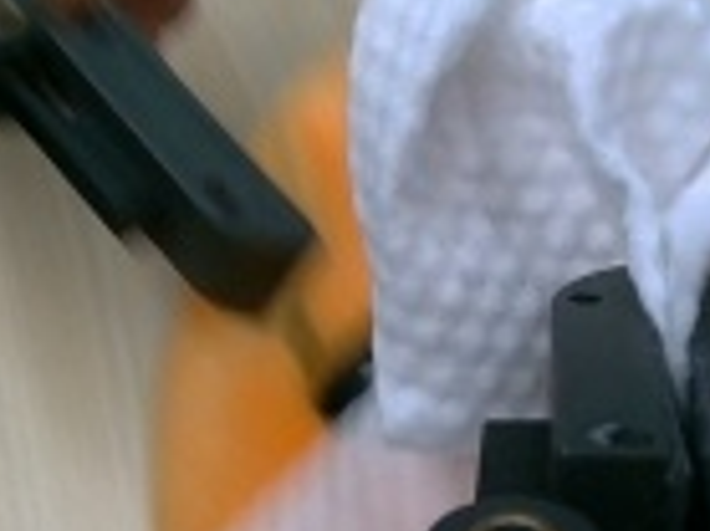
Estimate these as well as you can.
**Question:** In this picture, how far from the camera is pixel <697, 252> in cm?
**Answer:** 9.6 cm

**Question:** Report the point-to-point distance between pixel <441, 344> and pixel <288, 411>. Measure in cm.
**Answer:** 2.2 cm

**Question:** Give me the range from the camera to pixel <247, 298>. Measure in cm.
**Answer:** 12.4 cm

**Question:** If you measured from the camera, would pixel <666, 17> or pixel <288, 411> be closer?
**Answer:** pixel <666, 17>

